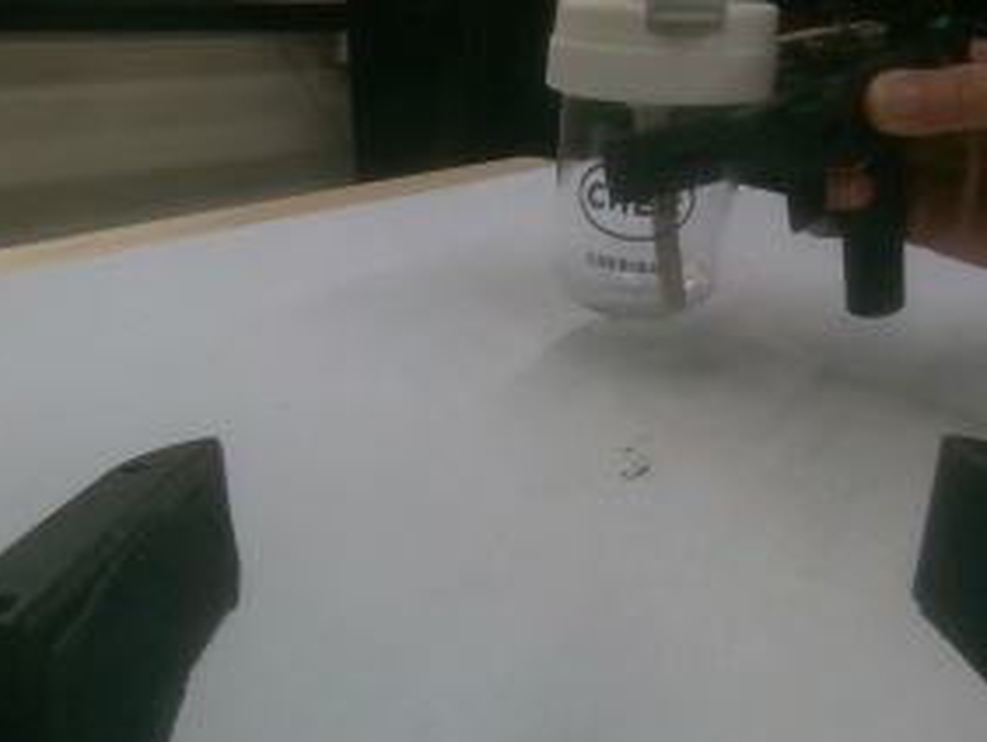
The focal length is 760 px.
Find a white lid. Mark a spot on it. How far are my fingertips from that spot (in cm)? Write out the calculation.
Where the fingertips would meet: at (569, 463), depth ≈ 11.2 cm
White lid: at (694, 61), depth ≈ 24.9 cm
Forward = object depth − fingertip depth = 24.9 − 11.2 = 13.7 cm
Right of the fingertips ≈ 5.5 cm
Down from the fingertips ≈ -12.5 cm
Total distance = √(forward² + right² + down²) = √(13.7² + 5.5² + (-12.5)²) = 19.3 cm
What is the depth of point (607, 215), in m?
0.284
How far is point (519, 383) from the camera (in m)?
0.311
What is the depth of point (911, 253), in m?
0.513
